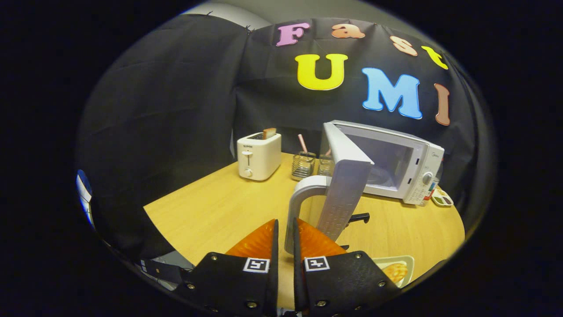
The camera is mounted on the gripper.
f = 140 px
What is the distance between the camera and the microwave at pixel (395, 162)? Round it. Say it as you would aloud.
=> Forty-three centimetres
Along the viewing direction, how far away is the point at (188, 205)? Round it. Say it as you would aloud.
=> Thirty-five centimetres
Roughly how much farther back than the point at (164, 181) is the point at (209, 152)? Round it. Say it as you would aloud.
=> Twenty-five centimetres
Which is nearer to us in this shot, the point at (192, 148) or the point at (254, 171)?
=> The point at (254, 171)
I need to know which is nearer the camera, the point at (272, 268) or the point at (188, 170).
=> The point at (272, 268)
What's the as-the-crow-flies distance from the point at (164, 181) to the microwave at pixel (395, 162)? Round it. Say it as you would aloud.
=> One hundred eight centimetres
